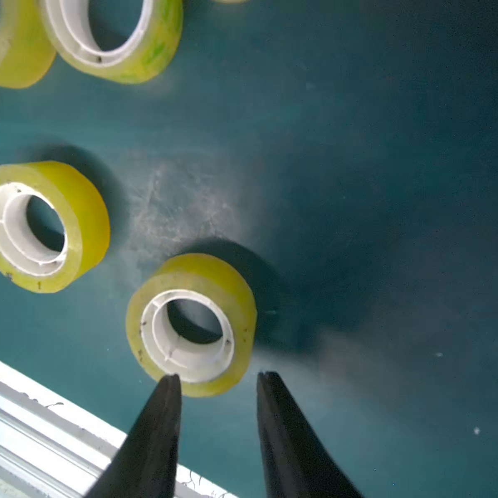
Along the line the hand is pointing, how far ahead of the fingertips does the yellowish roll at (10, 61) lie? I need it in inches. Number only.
1.9
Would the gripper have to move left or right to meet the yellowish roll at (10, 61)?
left
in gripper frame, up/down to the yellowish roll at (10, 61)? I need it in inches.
3.8 up
